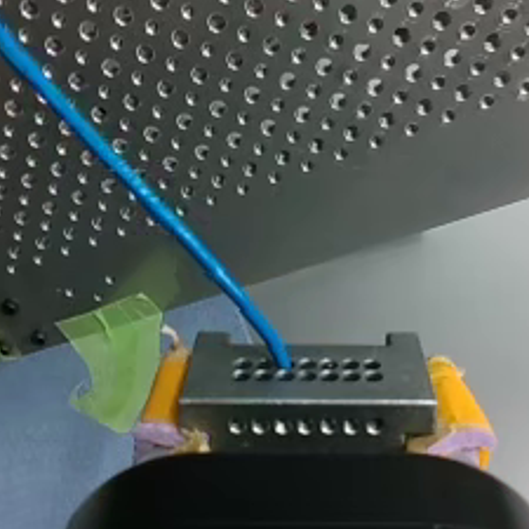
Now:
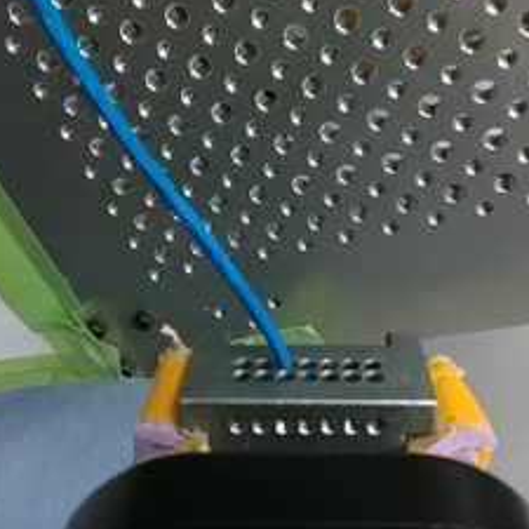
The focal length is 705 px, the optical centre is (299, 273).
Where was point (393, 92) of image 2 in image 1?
[156, 113]
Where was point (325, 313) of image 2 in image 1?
[150, 281]
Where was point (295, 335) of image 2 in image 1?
[130, 303]
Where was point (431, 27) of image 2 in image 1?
[168, 67]
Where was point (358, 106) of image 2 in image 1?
[133, 126]
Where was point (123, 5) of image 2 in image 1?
out of view
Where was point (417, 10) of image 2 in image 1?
[156, 57]
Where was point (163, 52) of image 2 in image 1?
out of view
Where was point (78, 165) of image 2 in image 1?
out of view
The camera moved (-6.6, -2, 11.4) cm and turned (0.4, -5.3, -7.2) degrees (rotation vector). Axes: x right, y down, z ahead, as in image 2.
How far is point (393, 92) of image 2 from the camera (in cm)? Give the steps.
In image 1: (156, 113)
Lens distortion: small
With the camera's turn undone = (156, 113) rotated by (-0.4, 5.3, 7.2) degrees = (243, 108)
Shift in x = 243 - 393 = -150 px
Pixels from centre = 243 - 299 = -56 px
Depth = (focal length * move right - pixels from centre * move ahead) / shift = (705 * (-6.6) - (-56) * 11.4) / (-150) = (-4653 - (-638.4)) / (-150) = -4014.6 / (-150) = 26.8 cm
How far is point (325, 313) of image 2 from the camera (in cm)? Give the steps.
In image 1: (150, 281)
Lens distortion: small
With the camera's turn undone = (150, 281) rotated by (-0.4, 5.3, 7.2) degrees = (217, 271)
Shift in x = 217 - 325 = -108 px
Pixels from centre = 217 - 299 = -82 px
Depth = (focal length * move right - pixels from centre * move ahead) / shift = (705 * (-6.6) - (-82) * 11.4) / (-108) = (-4653 - (-934.8)) / (-108) = -3718.2 / (-108) = 34.4 cm
